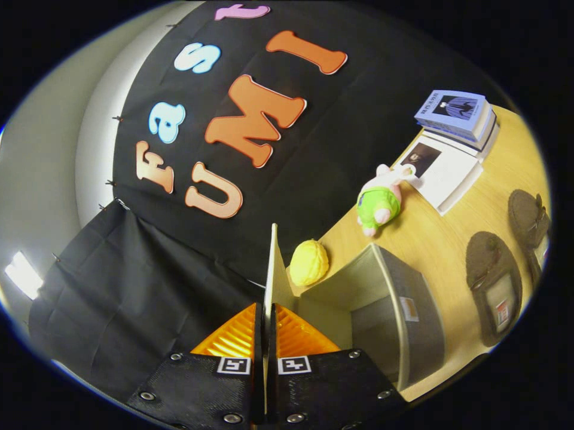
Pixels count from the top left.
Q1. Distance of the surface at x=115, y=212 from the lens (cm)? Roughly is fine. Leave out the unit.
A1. 94

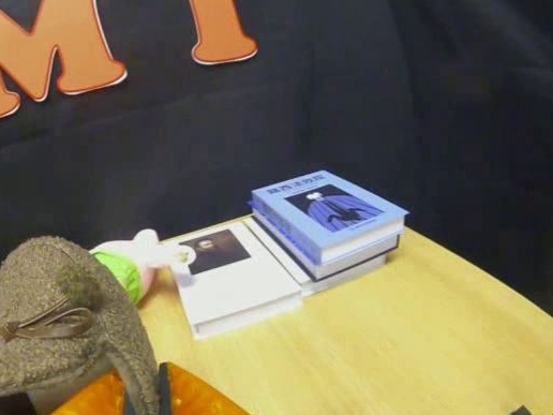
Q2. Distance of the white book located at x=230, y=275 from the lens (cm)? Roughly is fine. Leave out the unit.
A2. 52

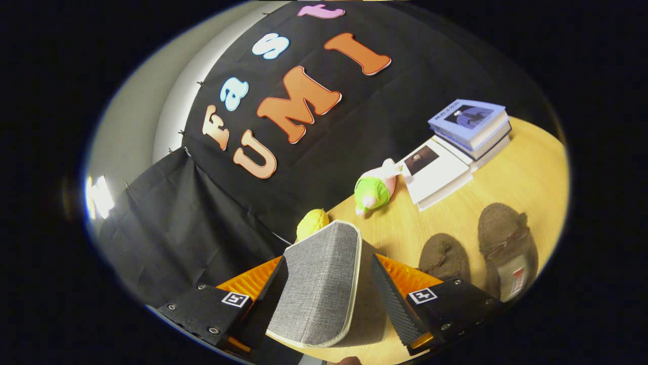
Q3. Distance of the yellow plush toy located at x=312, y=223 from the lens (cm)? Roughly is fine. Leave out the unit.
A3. 64

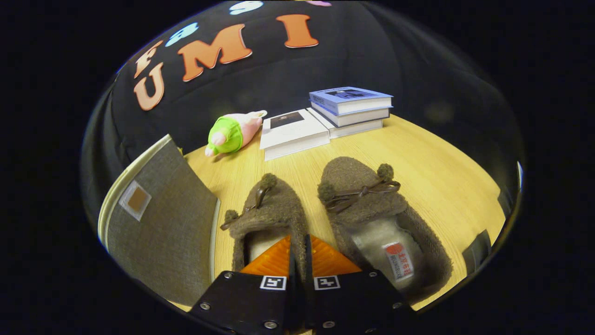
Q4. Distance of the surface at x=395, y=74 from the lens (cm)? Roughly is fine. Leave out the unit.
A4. 49

